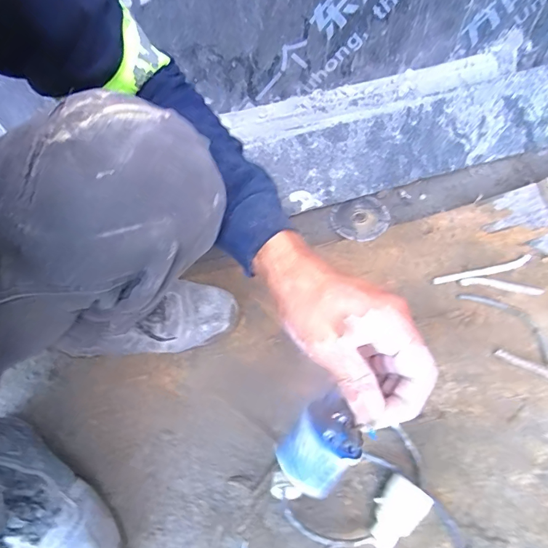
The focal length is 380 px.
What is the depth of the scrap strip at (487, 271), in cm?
63.5
